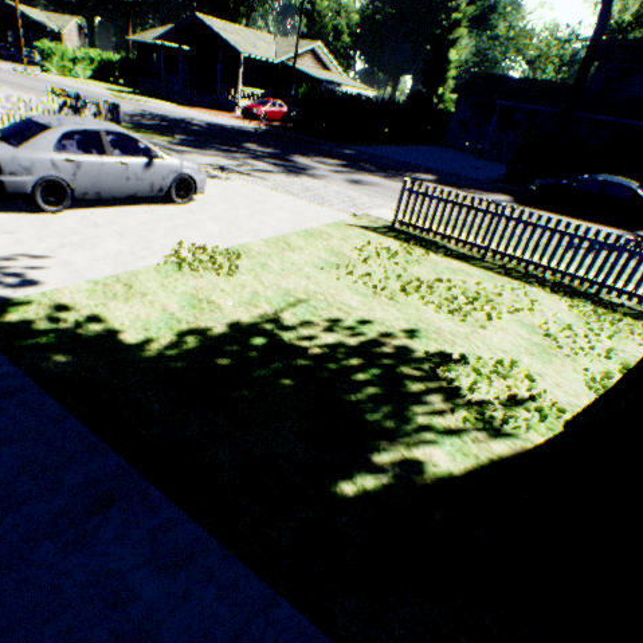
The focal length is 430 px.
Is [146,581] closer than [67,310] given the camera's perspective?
Yes

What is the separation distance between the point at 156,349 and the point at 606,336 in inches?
302

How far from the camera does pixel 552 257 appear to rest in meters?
10.5

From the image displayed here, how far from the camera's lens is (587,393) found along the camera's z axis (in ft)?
20.0

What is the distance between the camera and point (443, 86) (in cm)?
6435

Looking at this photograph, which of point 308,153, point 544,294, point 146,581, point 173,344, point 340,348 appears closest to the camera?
point 146,581

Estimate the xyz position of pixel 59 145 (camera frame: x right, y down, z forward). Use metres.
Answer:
(-5.09, -3.39, 8.19)

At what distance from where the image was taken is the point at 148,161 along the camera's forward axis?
9.55m

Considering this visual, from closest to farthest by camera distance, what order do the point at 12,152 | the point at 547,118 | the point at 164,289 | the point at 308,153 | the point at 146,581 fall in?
the point at 146,581
the point at 164,289
the point at 12,152
the point at 308,153
the point at 547,118

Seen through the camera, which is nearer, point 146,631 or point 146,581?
point 146,631

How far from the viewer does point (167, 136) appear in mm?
19841

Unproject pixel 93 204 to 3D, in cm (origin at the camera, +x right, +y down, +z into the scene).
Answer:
(-514, -260, 943)

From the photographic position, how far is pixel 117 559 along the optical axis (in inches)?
106

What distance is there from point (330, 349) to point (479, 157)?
1528 inches

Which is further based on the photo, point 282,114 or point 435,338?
point 282,114

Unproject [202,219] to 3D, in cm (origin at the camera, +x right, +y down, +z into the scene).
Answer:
(-279, -233, 992)

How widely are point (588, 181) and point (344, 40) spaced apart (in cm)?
6643

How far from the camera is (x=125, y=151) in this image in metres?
9.17

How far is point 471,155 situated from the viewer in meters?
42.2

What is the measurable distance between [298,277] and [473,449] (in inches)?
175

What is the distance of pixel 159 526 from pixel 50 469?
1.07 metres

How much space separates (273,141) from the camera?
25566 millimetres

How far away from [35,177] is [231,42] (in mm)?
35277
